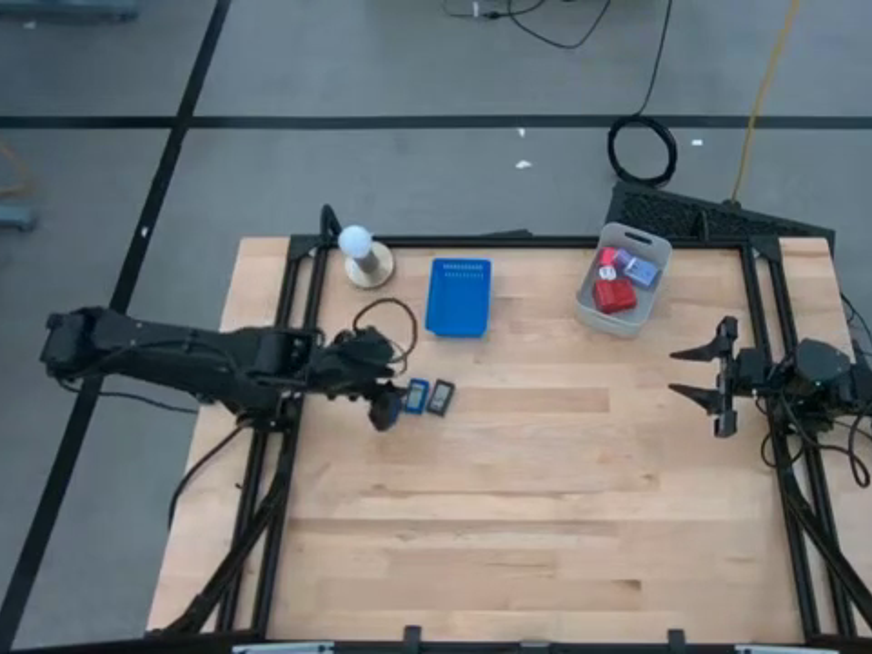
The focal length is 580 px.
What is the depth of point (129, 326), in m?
0.72
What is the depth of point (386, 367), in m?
0.96
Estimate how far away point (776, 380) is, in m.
0.85
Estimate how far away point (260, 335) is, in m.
0.75
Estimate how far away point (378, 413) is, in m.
0.85
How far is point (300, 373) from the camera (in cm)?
76.1
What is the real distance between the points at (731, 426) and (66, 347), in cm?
89.4
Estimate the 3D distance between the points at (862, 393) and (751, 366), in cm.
18.9
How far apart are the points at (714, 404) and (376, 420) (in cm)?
49.7
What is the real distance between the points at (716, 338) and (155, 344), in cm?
77.0
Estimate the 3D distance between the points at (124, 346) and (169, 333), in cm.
5.1
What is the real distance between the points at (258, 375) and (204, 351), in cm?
7.3
